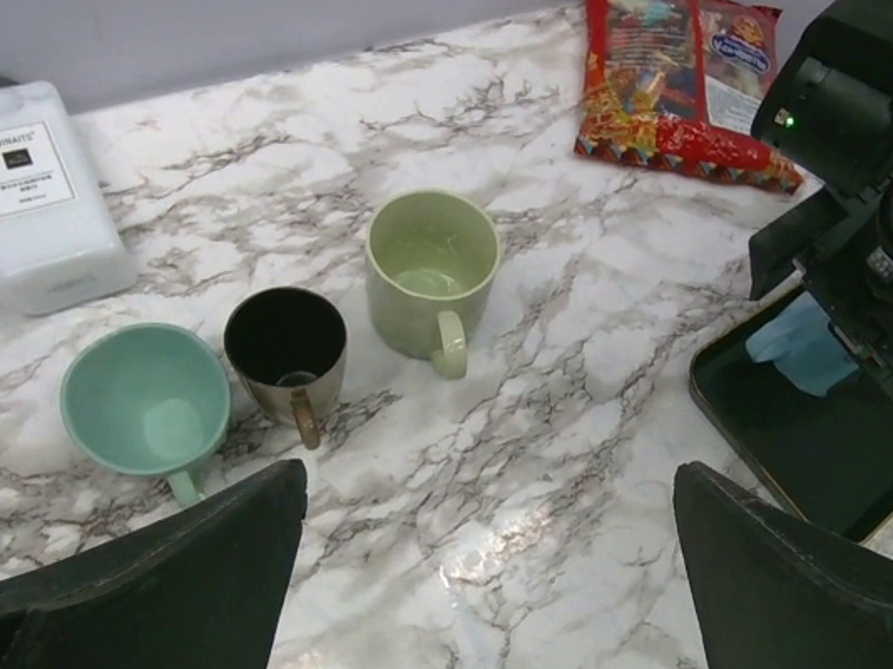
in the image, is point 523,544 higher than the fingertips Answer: No
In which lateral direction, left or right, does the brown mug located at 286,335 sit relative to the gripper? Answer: Left
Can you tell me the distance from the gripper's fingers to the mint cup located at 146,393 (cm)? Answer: ~34.8 centimeters
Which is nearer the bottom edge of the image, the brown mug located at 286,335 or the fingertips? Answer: The fingertips
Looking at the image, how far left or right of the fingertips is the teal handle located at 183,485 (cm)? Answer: Left 17.7 centimeters
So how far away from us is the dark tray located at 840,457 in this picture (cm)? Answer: ~51.2 centimeters
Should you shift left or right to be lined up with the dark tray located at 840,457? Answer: Right
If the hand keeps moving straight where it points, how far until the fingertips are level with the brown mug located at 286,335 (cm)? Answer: ~21.2 centimeters
